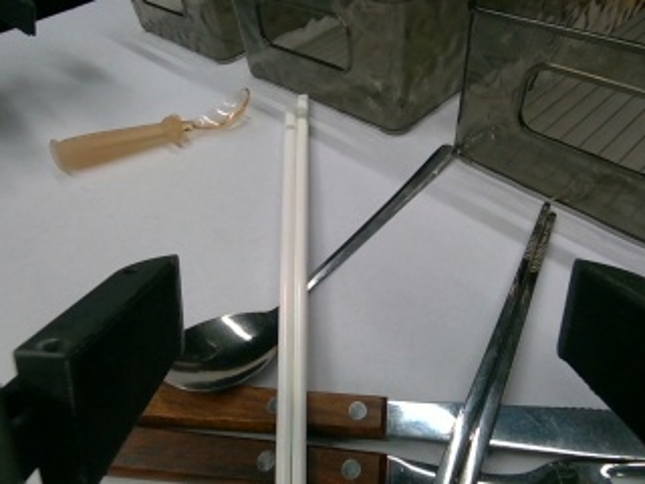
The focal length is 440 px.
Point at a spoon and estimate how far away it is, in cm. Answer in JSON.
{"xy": [81, 152], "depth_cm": 27.0}
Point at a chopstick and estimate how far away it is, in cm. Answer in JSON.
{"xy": [478, 412], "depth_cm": 14.2}
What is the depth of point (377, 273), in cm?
19.1
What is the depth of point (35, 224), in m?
0.25
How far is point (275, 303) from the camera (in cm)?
18.6
